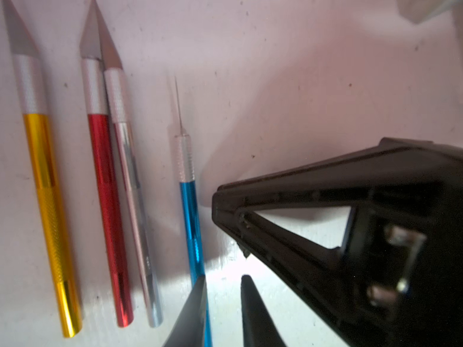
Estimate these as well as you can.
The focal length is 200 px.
Input: Placing cropped thumbnails of the red knife at pixel [110, 221] and the blue knife at pixel [191, 221] side by side in their original left-to-right order, which would be at the left end, the red knife at pixel [110, 221] or the blue knife at pixel [191, 221]?
Output: the red knife
Input: If the gold knife at pixel [52, 221] were pushed directly away from the centre of the photo, which way would it move in the image, right or left?
Output: left
Input: In the unaltered camera image, is the red knife at pixel [110, 221] to the left or right of the gripper?
Output: left
